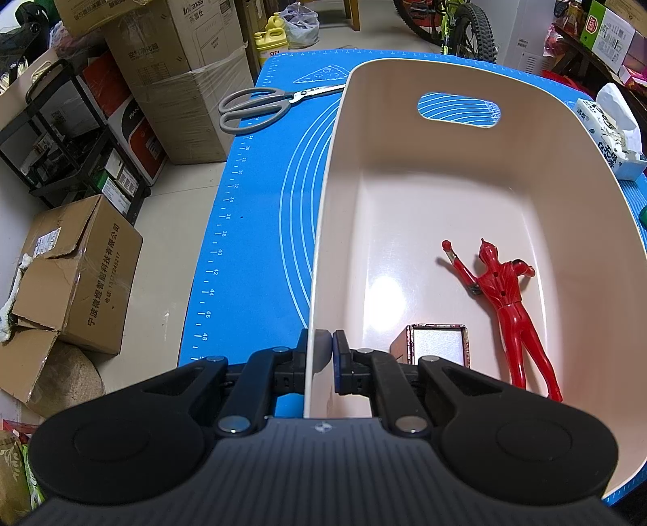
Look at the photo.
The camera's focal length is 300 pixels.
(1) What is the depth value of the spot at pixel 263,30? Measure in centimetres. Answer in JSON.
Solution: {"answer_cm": 111.9}
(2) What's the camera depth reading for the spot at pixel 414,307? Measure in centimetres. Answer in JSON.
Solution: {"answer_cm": 22.7}
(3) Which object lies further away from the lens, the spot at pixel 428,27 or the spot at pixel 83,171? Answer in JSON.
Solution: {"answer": "spot at pixel 428,27"}
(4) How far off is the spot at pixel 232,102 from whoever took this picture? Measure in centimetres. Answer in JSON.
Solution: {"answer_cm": 37.4}
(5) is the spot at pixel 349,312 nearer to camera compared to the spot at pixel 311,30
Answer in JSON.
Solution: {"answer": true}
